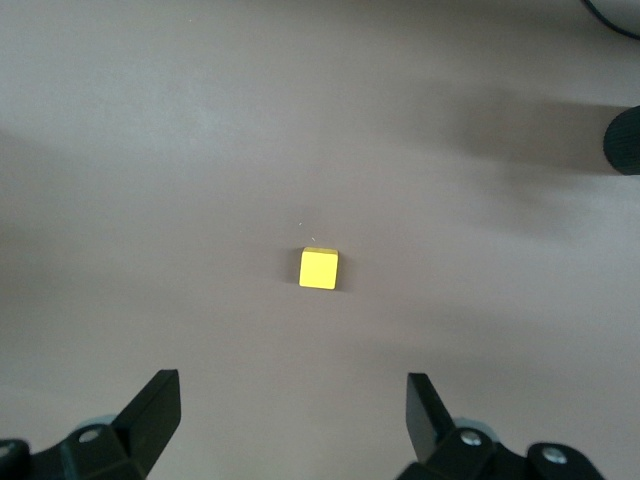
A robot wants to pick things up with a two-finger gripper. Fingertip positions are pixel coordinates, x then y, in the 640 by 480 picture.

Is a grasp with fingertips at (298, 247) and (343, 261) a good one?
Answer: Yes

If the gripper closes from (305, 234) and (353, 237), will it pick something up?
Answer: No

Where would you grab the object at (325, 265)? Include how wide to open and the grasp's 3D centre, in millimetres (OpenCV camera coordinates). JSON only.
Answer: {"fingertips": [[296, 263], [342, 269]], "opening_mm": 69, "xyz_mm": [-5, 36, 565]}

